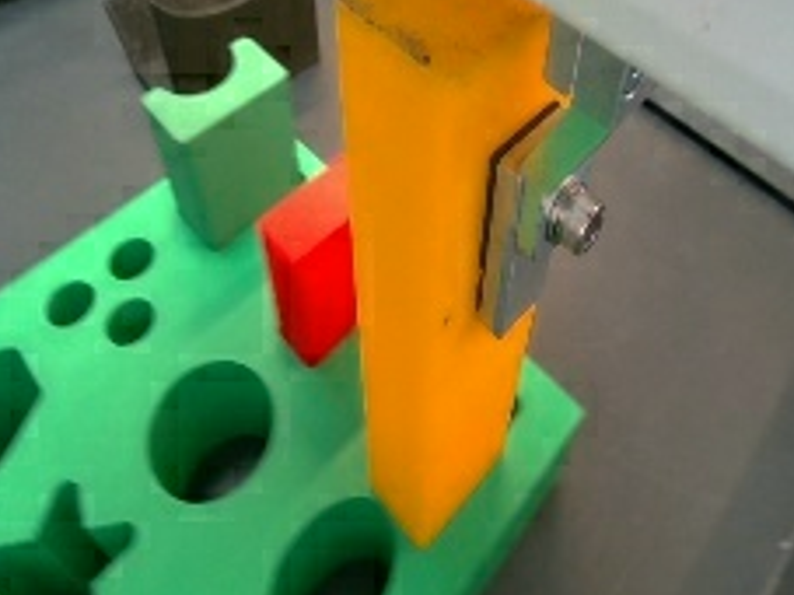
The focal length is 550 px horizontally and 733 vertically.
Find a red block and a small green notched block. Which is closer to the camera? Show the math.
Red block: at (306, 239), depth ≈ 21.1 cm
Small green notched block: at (225, 148), depth ≈ 25.3 cm
Comparison: 21.1 < 25.3
Answer: red block
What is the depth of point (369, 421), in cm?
19.0
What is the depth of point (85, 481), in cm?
21.8
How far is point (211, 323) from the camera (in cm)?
25.5
